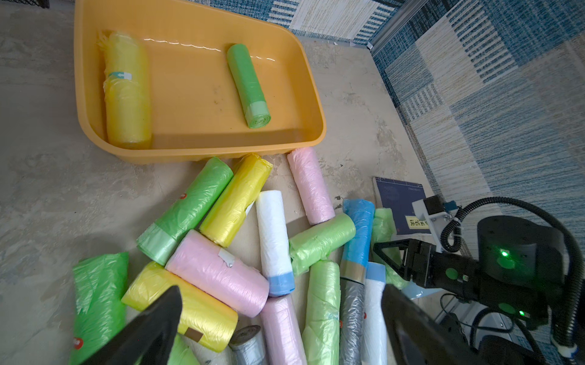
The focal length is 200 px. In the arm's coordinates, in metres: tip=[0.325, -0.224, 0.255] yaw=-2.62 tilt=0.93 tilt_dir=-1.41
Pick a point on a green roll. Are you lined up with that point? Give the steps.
Green roll: at (249, 86)
Going straight down, the gripper lands at: (217, 275)
Offset right in the image ≈ 0.020 m
Offset up in the image ≈ 0.286 m
Image right, in the arm's axes = (cos(yaw), sin(yaw)) = (cos(-2.62), sin(-2.62)) = (-0.867, -0.498)
Image up, in the arm's axes = (-sin(yaw), cos(yaw)) = (0.498, -0.867)
Move = offset right × image right + offset up × image up = 0.020 × (-0.867, -0.498) + 0.286 × (0.498, -0.867) = (0.125, -0.258) m
Goal = tip + move = (0.325, -0.224) + (0.125, -0.258) = (0.450, -0.482) m
Distance to move = √(0.125² + (-0.258)²) = 0.287 m
Lined up (within 0.02 m)? 0.287 ≥ 0.02, so no
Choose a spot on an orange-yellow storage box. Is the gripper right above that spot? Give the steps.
Orange-yellow storage box: at (196, 154)
Going straight down, the gripper lands at: (217, 275)
Offset right in the image ≈ -0.045 m
Offset up in the image ≈ 0.135 m
Image right, in the arm's axes = (cos(yaw), sin(yaw)) = (cos(-2.62), sin(-2.62)) = (-0.867, -0.498)
Image up, in the arm's axes = (-sin(yaw), cos(yaw)) = (0.498, -0.867)
Move = offset right × image right + offset up × image up = -0.045 × (-0.867, -0.498) + 0.135 × (0.498, -0.867) = (0.106, -0.095) m
Goal = tip + move = (0.325, -0.224) + (0.106, -0.095) = (0.431, -0.319) m
Distance to move = √(0.106² + (-0.095)²) = 0.142 m
Lined up (within 0.02 m)? 0.142 ≥ 0.02, so no
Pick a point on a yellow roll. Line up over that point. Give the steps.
Yellow roll: at (126, 91)
Going straight down, the gripper lands at: (217, 275)
Offset right in the image ≈ -0.140 m
Offset up in the image ≈ 0.207 m
Image right, in the arm's axes = (cos(yaw), sin(yaw)) = (cos(-2.62), sin(-2.62)) = (-0.867, -0.498)
Image up, in the arm's axes = (-sin(yaw), cos(yaw)) = (0.498, -0.867)
Move = offset right × image right + offset up × image up = -0.140 × (-0.867, -0.498) + 0.207 × (0.498, -0.867) = (0.224, -0.110) m
Goal = tip + move = (0.325, -0.224) + (0.224, -0.110) = (0.549, -0.334) m
Distance to move = √(0.224² + (-0.110)²) = 0.250 m
Lined up before the move (within 0.02 m)? 0.250 ≥ 0.02, so no
